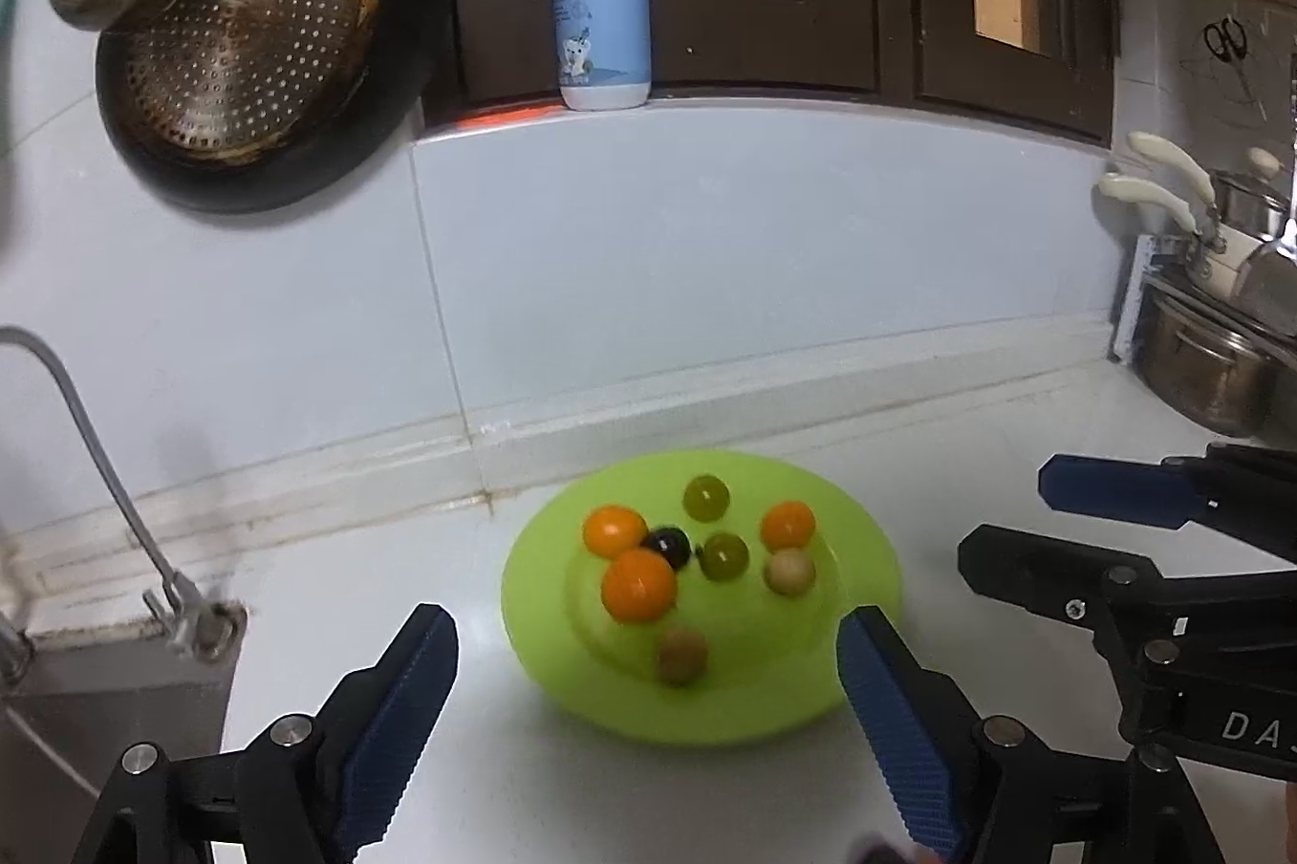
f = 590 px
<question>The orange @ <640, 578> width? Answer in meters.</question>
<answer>0.04 meters</answer>
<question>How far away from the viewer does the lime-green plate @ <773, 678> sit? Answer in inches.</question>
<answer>10 inches</answer>
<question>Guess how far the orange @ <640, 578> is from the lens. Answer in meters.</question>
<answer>0.29 meters</answer>
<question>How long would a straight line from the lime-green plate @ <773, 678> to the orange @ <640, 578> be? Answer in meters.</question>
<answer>0.08 meters</answer>
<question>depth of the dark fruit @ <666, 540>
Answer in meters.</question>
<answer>0.32 meters</answer>
